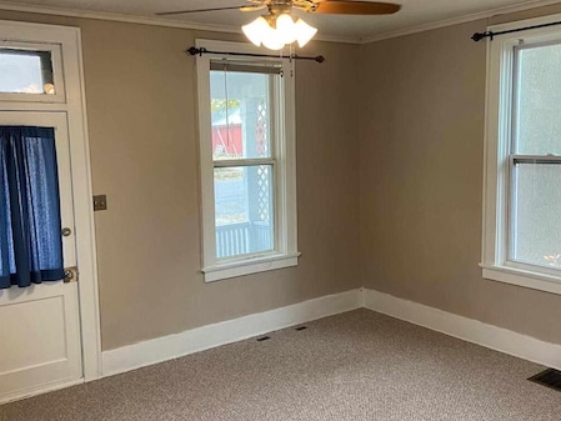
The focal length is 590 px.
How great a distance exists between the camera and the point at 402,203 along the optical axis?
15.7 ft

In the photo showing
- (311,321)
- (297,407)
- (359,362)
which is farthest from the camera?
(311,321)

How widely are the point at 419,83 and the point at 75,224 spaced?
269cm

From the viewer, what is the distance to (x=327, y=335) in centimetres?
460

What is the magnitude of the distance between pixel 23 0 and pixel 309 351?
2.90 metres

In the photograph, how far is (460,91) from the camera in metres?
4.22

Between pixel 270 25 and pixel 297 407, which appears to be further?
pixel 297 407

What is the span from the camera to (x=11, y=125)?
11.6 ft

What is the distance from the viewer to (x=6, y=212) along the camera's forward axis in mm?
3519

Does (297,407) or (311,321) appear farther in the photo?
(311,321)

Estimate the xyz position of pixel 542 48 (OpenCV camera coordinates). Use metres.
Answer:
(1.70, -1.05, 3.77)

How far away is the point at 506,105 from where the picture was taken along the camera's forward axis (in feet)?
13.0

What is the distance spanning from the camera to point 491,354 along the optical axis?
4094 mm

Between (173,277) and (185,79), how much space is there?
1.40m

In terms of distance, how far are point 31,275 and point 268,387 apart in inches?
62.9

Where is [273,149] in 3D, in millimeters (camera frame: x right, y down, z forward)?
(-57, -485, 4701)

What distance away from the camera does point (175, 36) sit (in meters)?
4.08

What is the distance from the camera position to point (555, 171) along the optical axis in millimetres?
3767

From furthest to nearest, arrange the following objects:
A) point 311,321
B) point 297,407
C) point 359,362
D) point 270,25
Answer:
1. point 311,321
2. point 359,362
3. point 297,407
4. point 270,25

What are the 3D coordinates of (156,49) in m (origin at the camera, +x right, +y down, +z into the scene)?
(-0.83, -1.08, 4.02)

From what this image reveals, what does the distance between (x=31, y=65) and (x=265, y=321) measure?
2.48 m

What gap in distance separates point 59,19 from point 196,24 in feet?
2.97

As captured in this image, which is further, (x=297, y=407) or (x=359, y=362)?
(x=359, y=362)
